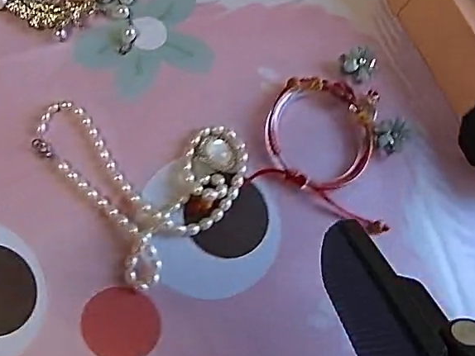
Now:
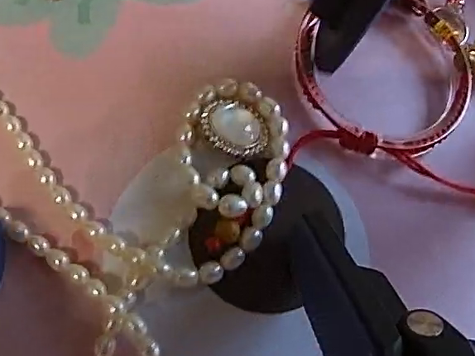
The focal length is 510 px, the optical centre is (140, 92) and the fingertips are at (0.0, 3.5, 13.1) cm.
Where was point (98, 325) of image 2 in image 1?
[129, 249]
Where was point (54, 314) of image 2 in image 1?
[105, 240]
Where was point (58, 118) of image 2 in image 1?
[117, 131]
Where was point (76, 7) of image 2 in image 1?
[134, 62]
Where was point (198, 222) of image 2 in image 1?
[190, 201]
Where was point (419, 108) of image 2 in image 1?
[337, 162]
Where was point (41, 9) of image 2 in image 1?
[112, 59]
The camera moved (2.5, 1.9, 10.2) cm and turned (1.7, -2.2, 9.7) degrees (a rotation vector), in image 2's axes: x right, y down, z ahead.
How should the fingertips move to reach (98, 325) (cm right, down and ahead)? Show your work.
In image 1: (129, 249)
Lens distortion: large, but it has little effect on this depth
Corrected for the turn = (129, 249) rotated by (-1.7, 2.2, -9.7) degrees = (177, 264)
Disparity in x = 177 - 98 = 79 px
Pixels from centre = 177 - 140 = 37 px
Depth = (focal length · move right - pixels from centre · move ahead) / disparity = (510 · 2.5 - 37 · 10.2) / 79 = (1275 - 377.4) / 79 = 897.6 / 79 = 11.4 cm
Right of the camera ≈ -1.0 cm
Down from the camera ≈ 5.7 cm
Offset = (right, down, depth) - fingertips = (-1.0, 5.7, 11.4) - (0.0, 3.5, 13.1) = (-1.0, 2.2, -1.7) cm
Between the fingers? maybe
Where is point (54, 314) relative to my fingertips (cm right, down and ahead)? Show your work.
In image 1: (105, 240)
Lens distortion: large, but it has little effect on this depth
Corrected for the turn = (105, 240) rotated by (-1.7, 2.2, -9.7) degrees = (151, 259)
Disparity in x = 151 - 54 = 97 px
Pixels from centre = 151 - 140 = 11 px
Depth = (focal length · move right - pixels from centre · move ahead) / disparity = (510 · 2.5 - 11 · 10.2) / 97 = (1275 - 112.2) / 97 = 1162.8 / 97 = 12.0 cm
Right of the camera ≈ -2.2 cm
Down from the camera ≈ 5.7 cm
Offset = (right, down, depth) - fingertips = (-2.2, 5.7, 12.0) - (0.0, 3.5, 13.1) = (-2.2, 2.2, -1.1) cm
Between the fingers? no
